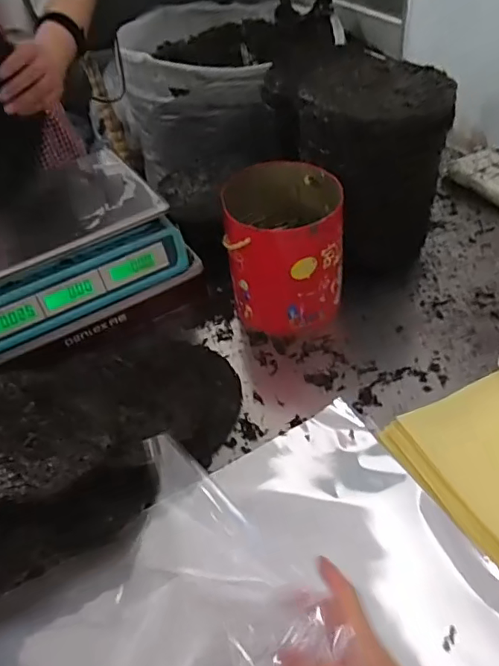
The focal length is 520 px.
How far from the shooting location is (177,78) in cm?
106.0

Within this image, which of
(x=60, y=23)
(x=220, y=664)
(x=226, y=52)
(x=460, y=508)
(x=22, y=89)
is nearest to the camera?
(x=220, y=664)

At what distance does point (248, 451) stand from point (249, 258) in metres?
0.244

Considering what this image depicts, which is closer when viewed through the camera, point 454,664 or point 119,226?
point 454,664

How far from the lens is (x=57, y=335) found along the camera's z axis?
0.708 m

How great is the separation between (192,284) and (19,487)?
0.431 m

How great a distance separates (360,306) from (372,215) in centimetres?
13.3

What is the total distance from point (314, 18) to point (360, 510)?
1.180 m

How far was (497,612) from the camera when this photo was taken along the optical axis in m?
0.442

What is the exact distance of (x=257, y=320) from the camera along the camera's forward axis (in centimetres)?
74.6

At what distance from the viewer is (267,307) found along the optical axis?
71.8cm

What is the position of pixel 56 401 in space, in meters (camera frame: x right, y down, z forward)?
(-0.211, 0.074, 0.567)

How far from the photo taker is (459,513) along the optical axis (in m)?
0.529

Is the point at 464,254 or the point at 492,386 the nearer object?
the point at 492,386

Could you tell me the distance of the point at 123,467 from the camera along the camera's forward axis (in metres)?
0.527

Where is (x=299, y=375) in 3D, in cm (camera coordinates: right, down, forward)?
(6.7, 5.7, 69.9)

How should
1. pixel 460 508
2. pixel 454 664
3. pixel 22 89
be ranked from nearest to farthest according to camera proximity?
pixel 454 664, pixel 460 508, pixel 22 89

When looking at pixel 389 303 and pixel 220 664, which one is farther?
pixel 389 303

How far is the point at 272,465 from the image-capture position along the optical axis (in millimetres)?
601

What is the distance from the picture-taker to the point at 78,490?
19.68 inches

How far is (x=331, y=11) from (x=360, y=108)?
0.790m

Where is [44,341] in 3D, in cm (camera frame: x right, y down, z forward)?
(-28.0, 1.2, 70.9)

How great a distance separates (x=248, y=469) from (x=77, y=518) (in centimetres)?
19.0
